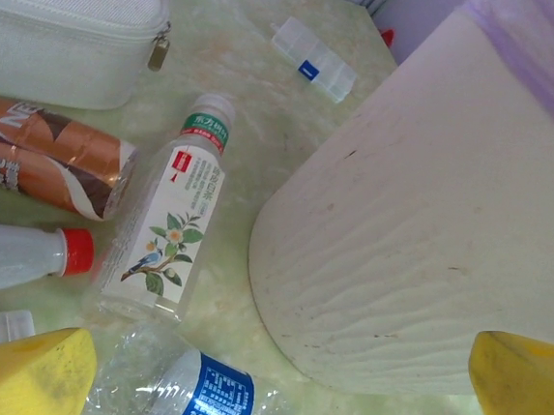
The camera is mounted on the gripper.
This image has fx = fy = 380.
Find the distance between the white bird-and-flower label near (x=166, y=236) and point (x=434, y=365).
6.9 inches

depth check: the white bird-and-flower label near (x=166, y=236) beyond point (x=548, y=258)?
yes

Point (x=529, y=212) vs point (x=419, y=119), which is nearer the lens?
point (x=529, y=212)

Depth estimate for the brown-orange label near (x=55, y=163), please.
9.1 inches

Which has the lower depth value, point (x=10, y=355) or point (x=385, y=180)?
point (x=10, y=355)

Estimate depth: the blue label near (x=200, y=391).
8.5 inches

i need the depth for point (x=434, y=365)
8.0 inches

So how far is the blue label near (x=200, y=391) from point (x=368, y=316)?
4.2 inches

